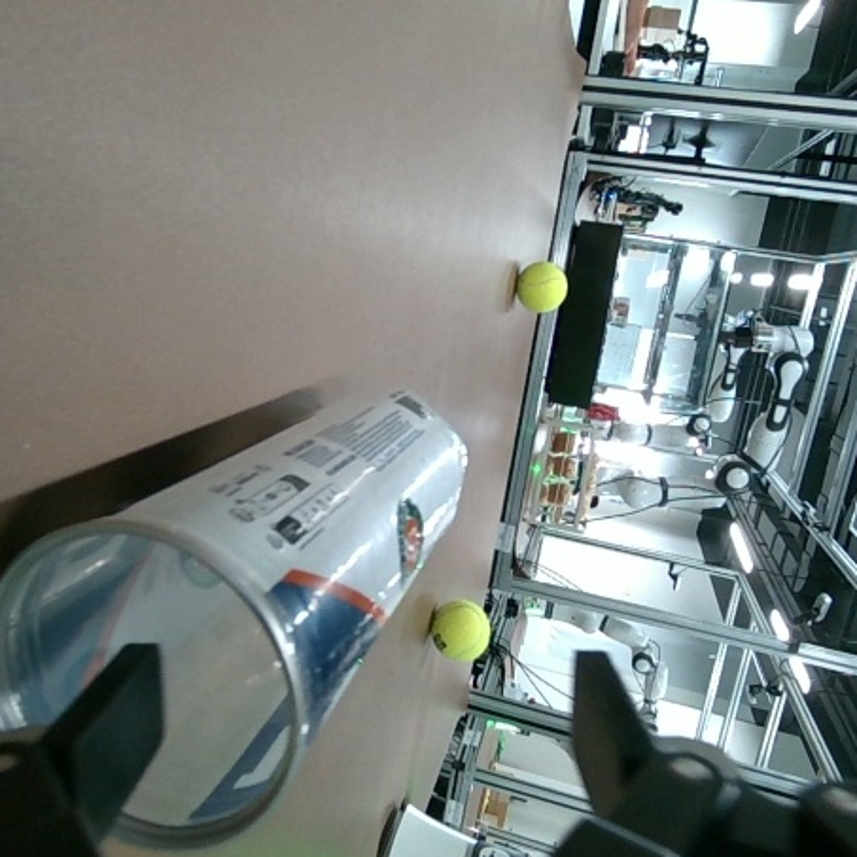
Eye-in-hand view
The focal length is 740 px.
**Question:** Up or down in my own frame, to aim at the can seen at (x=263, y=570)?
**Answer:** up

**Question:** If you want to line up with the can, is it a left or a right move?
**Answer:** left

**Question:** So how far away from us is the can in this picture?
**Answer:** 0.157 meters

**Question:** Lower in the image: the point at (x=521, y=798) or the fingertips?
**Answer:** the point at (x=521, y=798)

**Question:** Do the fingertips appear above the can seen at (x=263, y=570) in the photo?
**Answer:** no

